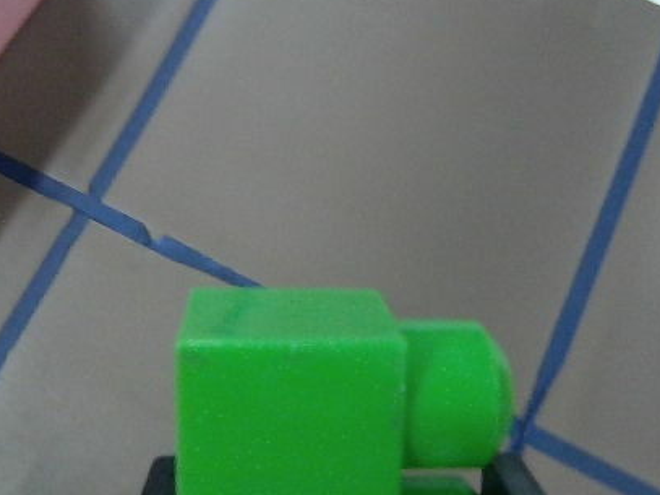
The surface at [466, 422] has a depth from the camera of 13.5 cm.
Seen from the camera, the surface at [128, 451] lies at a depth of 34.7 cm.
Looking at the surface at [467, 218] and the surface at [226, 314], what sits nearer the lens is the surface at [226, 314].
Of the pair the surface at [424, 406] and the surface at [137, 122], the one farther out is the surface at [137, 122].
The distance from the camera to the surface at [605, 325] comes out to 37.6 cm.
